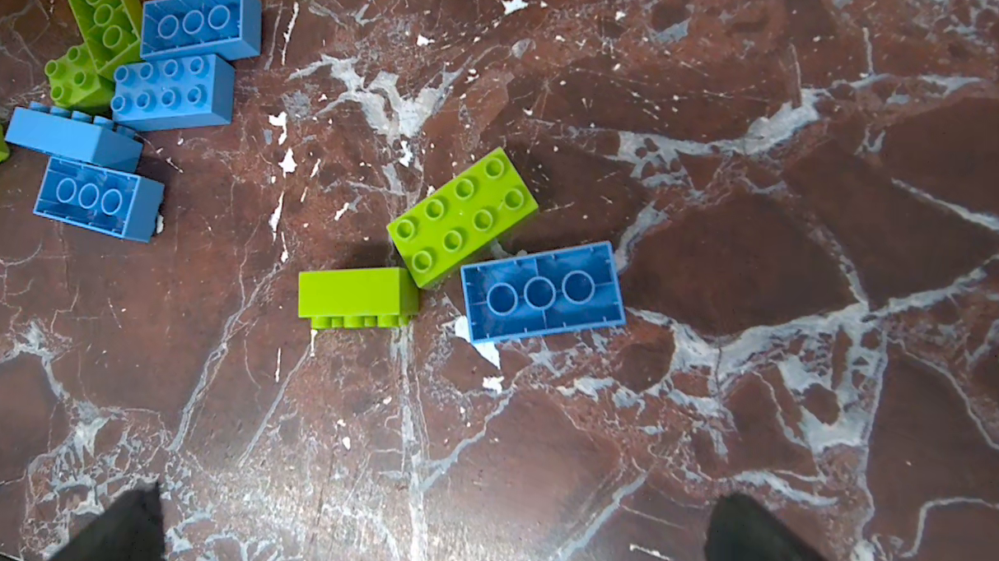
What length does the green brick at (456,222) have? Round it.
6 cm.
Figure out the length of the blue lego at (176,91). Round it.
7 cm.
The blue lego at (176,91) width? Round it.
4 cm.
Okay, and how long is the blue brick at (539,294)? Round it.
7 cm.
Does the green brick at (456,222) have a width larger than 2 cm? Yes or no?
Yes.
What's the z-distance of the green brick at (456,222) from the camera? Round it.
25 cm.
